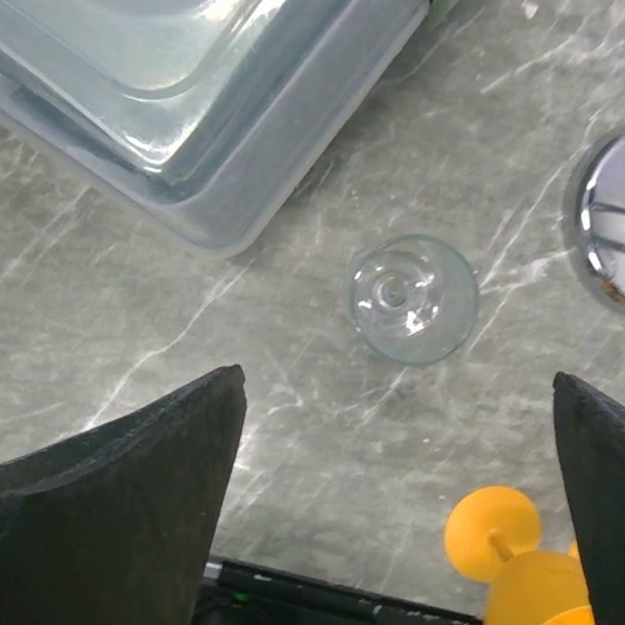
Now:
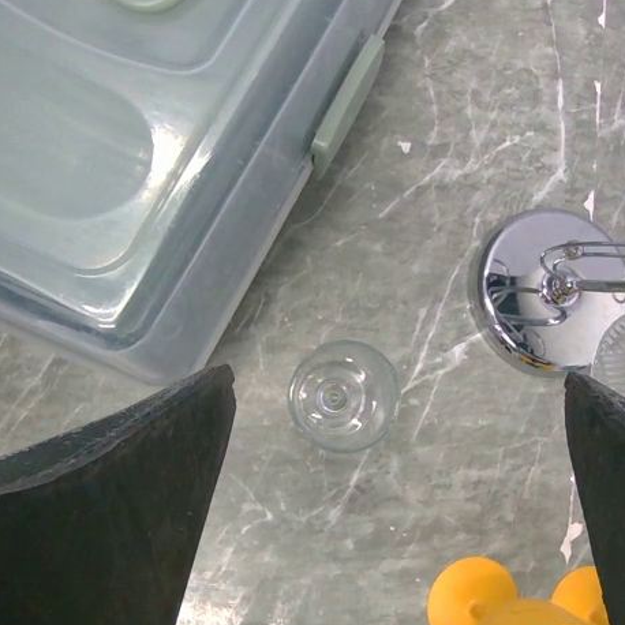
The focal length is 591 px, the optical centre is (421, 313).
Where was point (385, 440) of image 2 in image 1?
[438, 348]
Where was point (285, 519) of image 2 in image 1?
[316, 409]
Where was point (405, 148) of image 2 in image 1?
[530, 12]
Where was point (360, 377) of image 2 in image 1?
[428, 277]
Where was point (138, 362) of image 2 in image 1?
[186, 219]
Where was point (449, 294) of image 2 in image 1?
[542, 199]
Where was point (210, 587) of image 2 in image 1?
hidden
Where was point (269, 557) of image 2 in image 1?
[293, 444]
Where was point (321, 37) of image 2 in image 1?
out of view
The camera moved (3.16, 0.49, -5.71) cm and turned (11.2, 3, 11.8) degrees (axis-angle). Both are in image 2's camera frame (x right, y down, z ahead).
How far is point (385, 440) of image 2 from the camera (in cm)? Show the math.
In image 1: (438, 348)
Lens distortion: small
With the camera's turn undone = (438, 348) rotated by (-11.2, -3, -11.8) degrees = (426, 465)
Parallax in x = 426 − 385 = 41 px
Pixels from centre = 426 − 421 = 5 px
Depth = (focal length × move right − pixels from centre × move ahead) ÷ parallax = (591 × 3.16 − 5 × (-5.71)) ÷ 41 = (1867.56 − (-28.55)) ÷ 41 = 1896.11 ÷ 41 = 46.2 cm
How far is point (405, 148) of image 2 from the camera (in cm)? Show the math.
In image 1: (530, 12)
Lens distortion: small
With the camera's turn undone = (530, 12) rotated by (-11.2, -3, -11.8) degrees = (444, 135)
Parallax in x = 444 − 405 = 39 px
Pixels from centre = 444 − 421 = 23 px
Depth = (focal length × move right − pixels from centre × move ahead) ÷ parallax = (591 × 3.16 − 23 × (-5.71)) ÷ 39 = (1867.56 − (-131.33)) ÷ 39 = 1998.89 ÷ 39 = 51.3 cm
